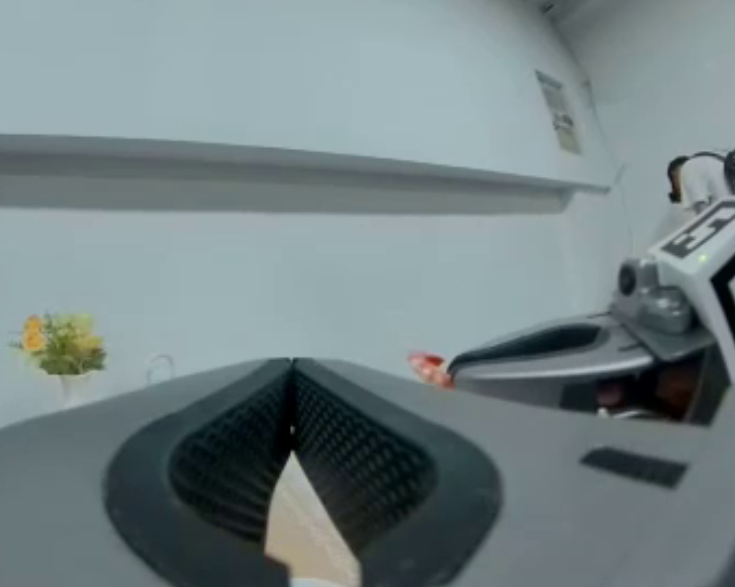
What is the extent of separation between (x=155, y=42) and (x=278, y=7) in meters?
0.44

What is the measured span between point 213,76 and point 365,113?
0.49 m

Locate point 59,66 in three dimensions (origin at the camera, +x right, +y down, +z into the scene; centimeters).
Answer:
(-70.8, -49.4, 41.4)

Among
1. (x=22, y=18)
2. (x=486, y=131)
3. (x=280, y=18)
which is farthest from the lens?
(x=486, y=131)

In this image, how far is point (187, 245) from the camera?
77.5 cm

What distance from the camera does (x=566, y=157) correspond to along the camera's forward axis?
5.801 ft

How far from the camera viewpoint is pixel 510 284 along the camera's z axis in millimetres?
1521

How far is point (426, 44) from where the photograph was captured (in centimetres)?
112.7

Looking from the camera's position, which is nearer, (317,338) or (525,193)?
(317,338)

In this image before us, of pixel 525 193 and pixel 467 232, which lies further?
pixel 525 193

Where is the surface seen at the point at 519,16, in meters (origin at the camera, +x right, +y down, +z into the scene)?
(1.196, -1.800, 1.737)

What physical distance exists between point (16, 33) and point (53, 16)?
11.2cm

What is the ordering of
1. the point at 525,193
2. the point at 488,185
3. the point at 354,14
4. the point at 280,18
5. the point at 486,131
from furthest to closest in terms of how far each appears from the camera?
1. the point at 525,193
2. the point at 488,185
3. the point at 486,131
4. the point at 354,14
5. the point at 280,18

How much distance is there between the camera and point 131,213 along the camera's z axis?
68.1cm

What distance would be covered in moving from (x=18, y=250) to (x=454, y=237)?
145.0 centimetres

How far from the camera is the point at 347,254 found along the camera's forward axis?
1059 millimetres

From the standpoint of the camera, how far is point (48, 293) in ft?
1.89

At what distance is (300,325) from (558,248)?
1.54 m

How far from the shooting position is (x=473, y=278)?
4.545ft

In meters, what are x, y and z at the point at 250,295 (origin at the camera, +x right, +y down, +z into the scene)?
(-0.320, 0.016, 0.883)

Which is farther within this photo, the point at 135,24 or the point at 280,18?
the point at 280,18

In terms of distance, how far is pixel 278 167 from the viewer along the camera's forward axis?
0.91m

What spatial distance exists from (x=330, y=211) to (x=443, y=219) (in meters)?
0.51
